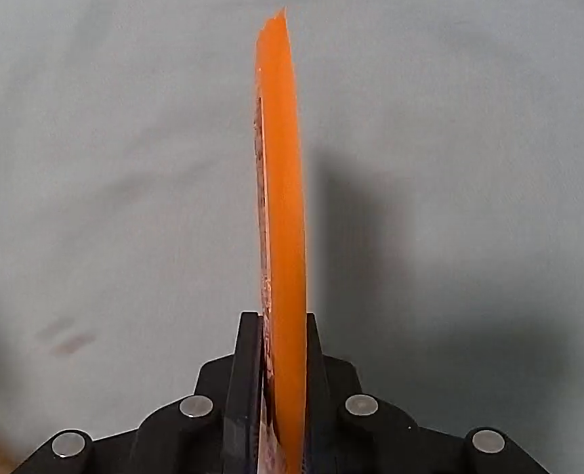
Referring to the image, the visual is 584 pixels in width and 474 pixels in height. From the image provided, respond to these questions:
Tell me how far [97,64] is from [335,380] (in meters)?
0.18

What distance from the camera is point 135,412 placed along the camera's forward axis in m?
0.14

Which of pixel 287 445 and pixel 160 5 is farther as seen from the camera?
pixel 160 5

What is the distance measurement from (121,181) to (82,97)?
54 mm

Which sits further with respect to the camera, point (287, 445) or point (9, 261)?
point (9, 261)

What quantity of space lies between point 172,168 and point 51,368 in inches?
3.96

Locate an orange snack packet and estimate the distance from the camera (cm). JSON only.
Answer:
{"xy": [280, 180], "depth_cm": 7.2}

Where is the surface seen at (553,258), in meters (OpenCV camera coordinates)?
(0.095, 0.009, 0.131)

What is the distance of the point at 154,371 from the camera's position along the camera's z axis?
0.14 metres

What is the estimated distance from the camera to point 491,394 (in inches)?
5.05

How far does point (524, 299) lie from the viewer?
13.0cm

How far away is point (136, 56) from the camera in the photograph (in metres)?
0.17

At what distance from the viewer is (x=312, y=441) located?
0.07 m

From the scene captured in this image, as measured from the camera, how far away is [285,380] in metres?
0.08

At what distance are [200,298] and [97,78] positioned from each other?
11.7cm

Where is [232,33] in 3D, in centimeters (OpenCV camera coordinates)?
(-2.5, -8.8, 16.5)

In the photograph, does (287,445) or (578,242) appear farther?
(578,242)

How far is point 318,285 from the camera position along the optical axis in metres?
0.14
